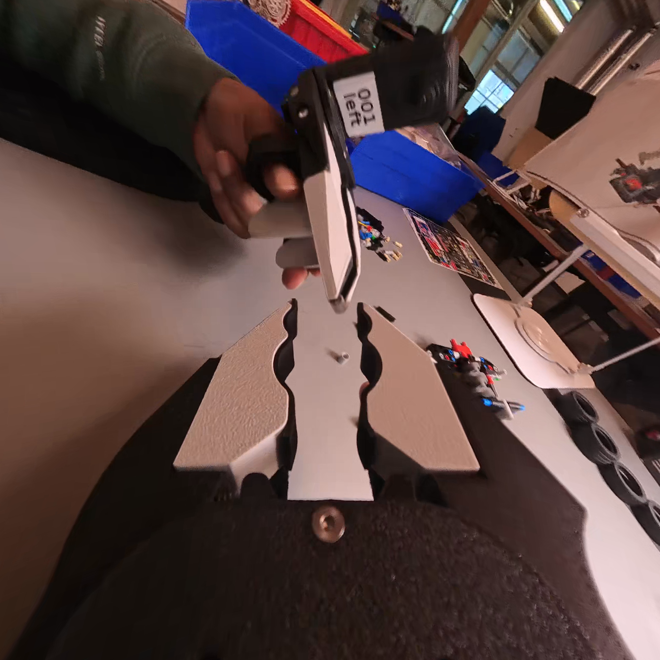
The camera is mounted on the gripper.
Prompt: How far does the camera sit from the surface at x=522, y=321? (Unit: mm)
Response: 469 millimetres from the camera.

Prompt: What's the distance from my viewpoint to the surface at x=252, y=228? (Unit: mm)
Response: Close to 166 millimetres.

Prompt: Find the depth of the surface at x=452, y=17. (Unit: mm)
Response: Roughly 4560 millimetres from the viewpoint.

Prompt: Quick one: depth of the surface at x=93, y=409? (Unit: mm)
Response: Close to 137 millimetres.

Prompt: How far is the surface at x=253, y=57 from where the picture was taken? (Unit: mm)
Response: Roughly 530 millimetres.

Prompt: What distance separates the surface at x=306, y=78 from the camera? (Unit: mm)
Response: The depth is 160 millimetres.

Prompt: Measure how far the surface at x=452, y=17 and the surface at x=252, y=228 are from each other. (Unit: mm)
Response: I'd say 7033 millimetres.

